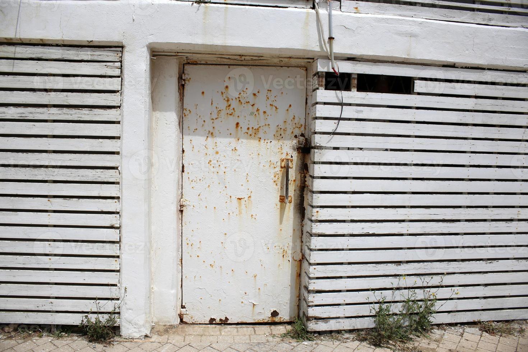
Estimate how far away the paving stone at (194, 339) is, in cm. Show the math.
Endpoints: (183, 339), (202, 339)
True size ≈ 19.1 cm
Size in the image = 202 - 183 = 19 px
Focal length ≈ 340 px
Distance = focal length · true size / size in the image = 340 · 19.1 / 19 = 341.8 cm
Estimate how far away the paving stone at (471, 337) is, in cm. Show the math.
Endpoints: (462, 335), (479, 338)
True size ≈ 18.4 cm
Size in the image = √((479 - 462)² + (338 - 335)²) = 17 px
Distance = focal length · true size / size in the image = 340 · 18.4 / 17 = 368.0 cm
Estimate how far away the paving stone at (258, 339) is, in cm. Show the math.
Endpoints: (250, 339), (267, 338)
True size ≈ 18.3 cm
Size in the image = √((267 - 250)² + (339 - 338)²) = 17 px
Distance = focal length · true size / size in the image = 340 · 18.3 / 17 = 366.0 cm
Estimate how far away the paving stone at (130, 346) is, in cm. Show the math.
Endpoints: (117, 344), (142, 344)
True size ≈ 23.6 cm
Size in the image = 142 - 117 = 25 px
Distance = focal length · true size / size in the image = 340 · 23.6 / 25 = 321.0 cm
